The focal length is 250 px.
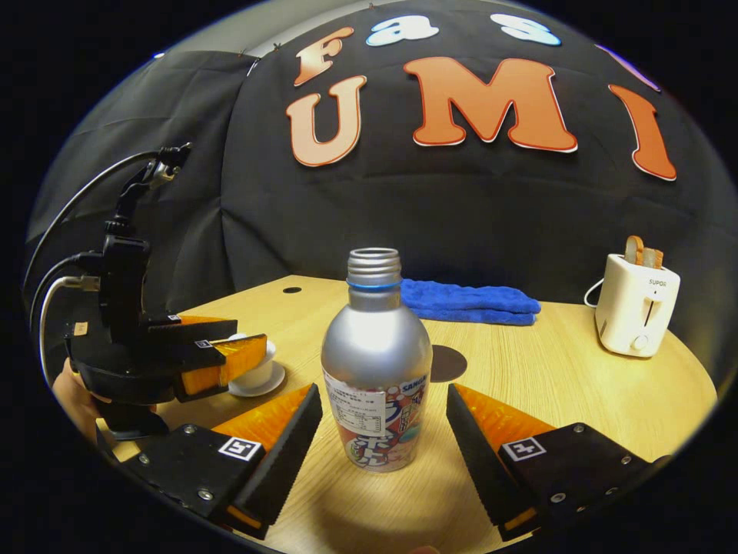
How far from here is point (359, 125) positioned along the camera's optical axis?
49.9 cm

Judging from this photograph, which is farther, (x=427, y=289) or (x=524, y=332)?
(x=427, y=289)

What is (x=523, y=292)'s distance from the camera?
1.568 feet

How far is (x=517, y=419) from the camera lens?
0.279 feet

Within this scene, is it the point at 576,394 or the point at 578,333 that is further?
the point at 578,333

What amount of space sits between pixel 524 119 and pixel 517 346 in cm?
49.8

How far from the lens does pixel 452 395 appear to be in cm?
12.9

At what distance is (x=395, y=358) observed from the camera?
11.1cm

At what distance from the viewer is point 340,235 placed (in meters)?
0.648

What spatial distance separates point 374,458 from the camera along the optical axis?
0.135m

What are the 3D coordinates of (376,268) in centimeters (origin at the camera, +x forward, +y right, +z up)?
(11.3, 0.3, 0.5)

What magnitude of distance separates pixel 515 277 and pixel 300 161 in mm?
659

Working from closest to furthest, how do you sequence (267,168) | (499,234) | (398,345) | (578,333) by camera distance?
1. (398,345)
2. (578,333)
3. (499,234)
4. (267,168)

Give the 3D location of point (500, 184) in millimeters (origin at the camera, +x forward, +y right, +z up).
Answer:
(411, 259, 214)

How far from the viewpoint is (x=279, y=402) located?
0.118 m

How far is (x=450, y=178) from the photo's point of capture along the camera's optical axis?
1.516ft

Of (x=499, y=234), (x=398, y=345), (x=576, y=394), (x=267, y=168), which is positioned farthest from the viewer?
(x=267, y=168)

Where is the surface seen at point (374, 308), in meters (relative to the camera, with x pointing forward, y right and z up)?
(0.119, 0.003, -0.017)

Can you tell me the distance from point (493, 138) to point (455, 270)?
0.346m

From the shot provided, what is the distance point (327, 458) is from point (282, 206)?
0.725m

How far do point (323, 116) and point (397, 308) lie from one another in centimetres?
68.6

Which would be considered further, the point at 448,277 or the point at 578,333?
the point at 448,277

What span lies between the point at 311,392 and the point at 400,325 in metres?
0.076
